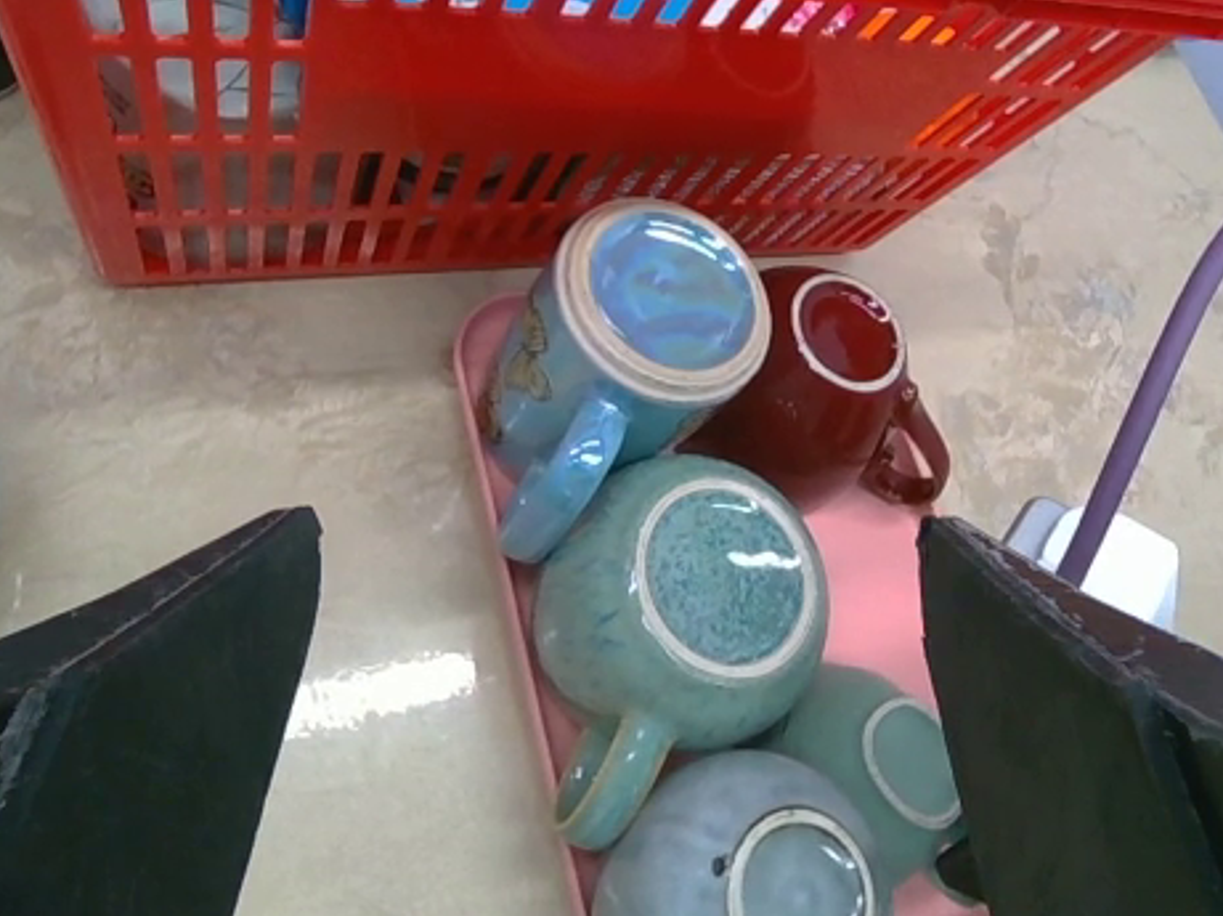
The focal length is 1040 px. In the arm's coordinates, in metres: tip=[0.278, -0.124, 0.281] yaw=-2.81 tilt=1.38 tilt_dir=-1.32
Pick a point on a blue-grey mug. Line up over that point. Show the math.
Blue-grey mug: at (749, 890)
Going straight down, the gripper lands at: (361, 787)
Offset right in the picture ≈ 0.109 m
Offset up in the picture ≈ -0.036 m
Picture right, in the arm's axes = (cos(yaw), sin(yaw)) = (cos(-2.81), sin(-2.81)) = (-0.946, -0.326)
Picture up, in the arm's axes = (-sin(yaw), cos(yaw)) = (0.326, -0.946)
Move = offset right × picture right + offset up × picture up = 0.109 × (-0.946, -0.326) + (-0.036) × (0.326, -0.946) = (-0.115, -0.001) m
Goal = tip + move = (0.278, -0.124) + (-0.115, -0.001) = (0.163, -0.125) m
Length of the move = √((-0.115)² + (-0.001)²) = 0.115 m
Lined up to begin with (within 0.02 m)? 0.115 ≥ 0.02, so no
